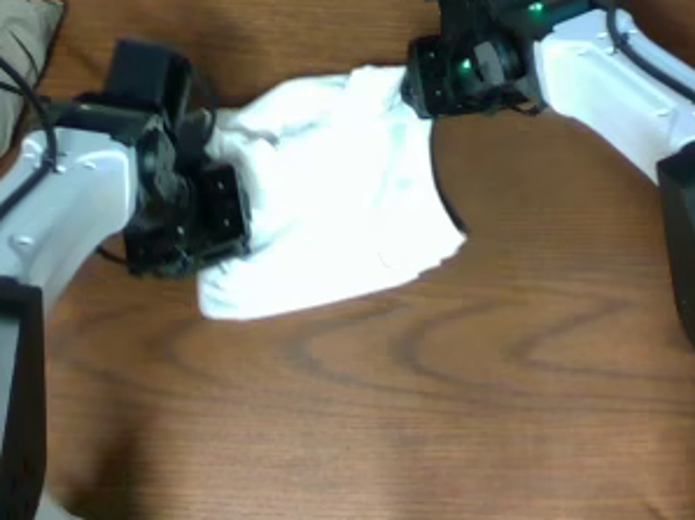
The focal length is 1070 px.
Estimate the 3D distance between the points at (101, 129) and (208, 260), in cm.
20.8
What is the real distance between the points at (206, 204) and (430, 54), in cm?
22.1
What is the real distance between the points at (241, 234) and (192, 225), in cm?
3.8
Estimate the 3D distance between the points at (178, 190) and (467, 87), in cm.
24.8
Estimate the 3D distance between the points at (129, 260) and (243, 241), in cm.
9.7
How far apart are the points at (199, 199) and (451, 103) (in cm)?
22.3
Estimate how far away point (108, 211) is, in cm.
61.7
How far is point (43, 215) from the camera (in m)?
0.55
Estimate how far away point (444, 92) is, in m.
0.87
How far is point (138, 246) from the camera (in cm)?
83.0
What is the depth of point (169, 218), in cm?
76.4
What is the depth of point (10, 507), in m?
0.47
